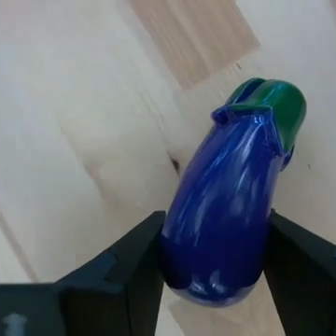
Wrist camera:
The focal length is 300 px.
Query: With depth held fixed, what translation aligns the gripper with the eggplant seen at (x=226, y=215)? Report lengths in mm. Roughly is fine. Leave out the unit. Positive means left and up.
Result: [-1, +17]
